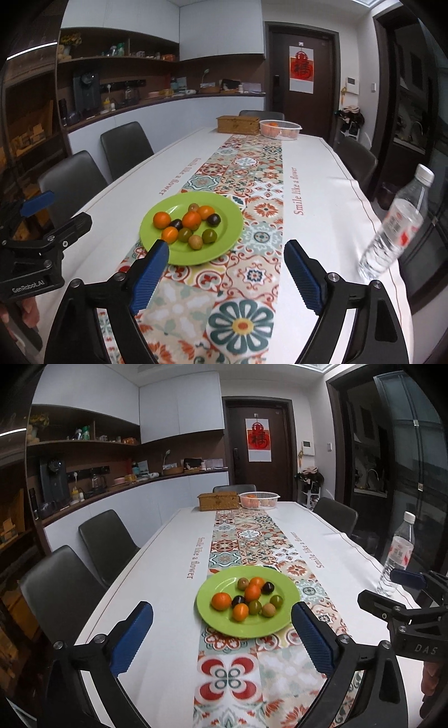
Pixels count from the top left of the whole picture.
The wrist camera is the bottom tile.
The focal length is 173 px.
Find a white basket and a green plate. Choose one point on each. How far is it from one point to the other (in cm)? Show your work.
White basket: pixel (260, 500), depth ≈ 95.1 cm
Green plate: pixel (215, 616), depth ≈ 31.0 cm
Offset in the image plane ≈ 48.7 cm
Depth offset = 95.1 - 31.0 = 64.1 cm
Straight-line distance = √(offset in the image plane² + depth offset²) = √(48.7² + 64.1²) = 80.5 cm
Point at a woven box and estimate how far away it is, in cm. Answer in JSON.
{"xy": [218, 500], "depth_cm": 102.4}
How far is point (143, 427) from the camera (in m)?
1.473
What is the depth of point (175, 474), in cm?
184.0
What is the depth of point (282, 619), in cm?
28.5
